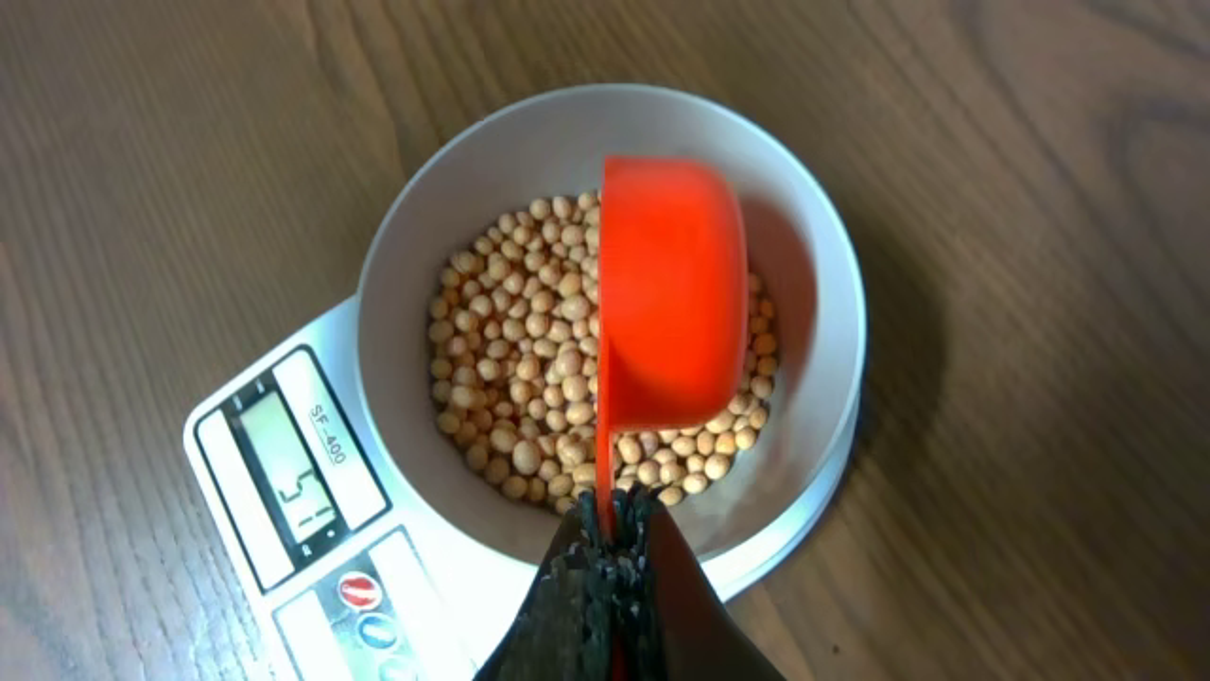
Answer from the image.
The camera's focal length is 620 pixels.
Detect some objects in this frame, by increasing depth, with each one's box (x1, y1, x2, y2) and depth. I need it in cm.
1. beige soybean: [501, 475, 529, 501], 16.2 cm
2. beige soybean: [512, 441, 541, 477], 16.4 cm
3. beige soybean: [482, 456, 510, 486], 16.4 cm
4. beige soybean: [546, 473, 573, 498], 16.4 cm
5. beige soybean: [703, 454, 732, 480], 16.7 cm
6. white bowl: [357, 85, 866, 564], 16.7 cm
7. beige soybean: [616, 435, 643, 463], 16.8 cm
8. beige soybean: [565, 401, 596, 426], 17.4 cm
9. white digital kitchen scale: [183, 297, 856, 681], 20.1 cm

